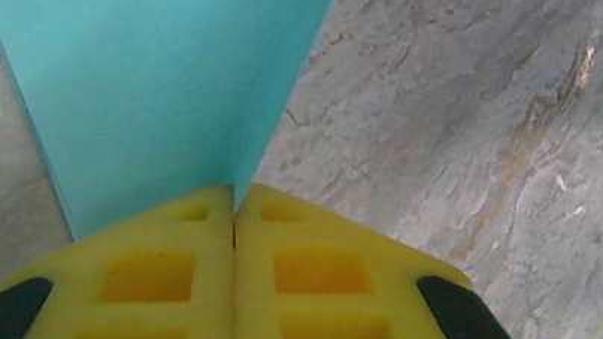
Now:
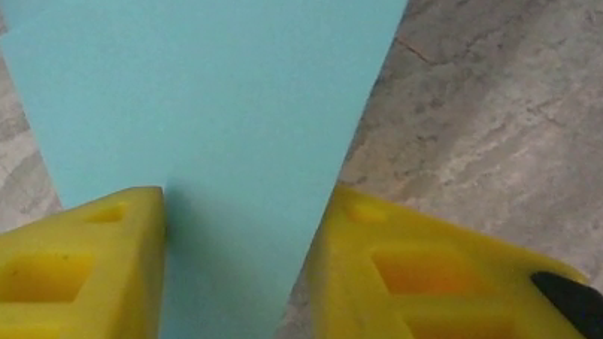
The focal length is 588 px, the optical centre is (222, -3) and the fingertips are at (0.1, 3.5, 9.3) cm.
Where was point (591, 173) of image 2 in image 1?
[379, 217]
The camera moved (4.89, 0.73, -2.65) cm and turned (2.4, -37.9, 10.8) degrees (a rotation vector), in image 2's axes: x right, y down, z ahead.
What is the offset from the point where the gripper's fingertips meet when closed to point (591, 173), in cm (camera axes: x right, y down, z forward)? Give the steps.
Same point in image 1: (379, 217)
Lens distortion: small
With the camera's turn undone = (379, 217) rotated by (-2.4, 37.9, -10.8) degrees = (1099, 292)
Shift in x = 1099 - 591 = 508 px
Pixels from centre = 1099 - 222 = 877 px
Depth = (focal length * move right - pixels from centre * move ahead) / shift = (588 * 4.89 - 877 * (-2.65)) / 508 = (2875.32 - (-2324.05)) / 508 = 5199.37 / 508 = 10.2 cm
Right of the camera = (x - centre x) * depth / focal length = (591 - 222) * 10.2 / 588 = 6.4 cm
Down from the camera = (y - centre y) * depth / focal length = (173 - (-3)) * 10.2 / 588 = 3.1 cm
From the fingertips = (right, down, depth) - fingertips = (6.4, 3.1, 10.2) - (0.1, 3.5, 9.3) = (6.3, -0.4, 0.9) cm
Would the fingertips close on that exact spot? no
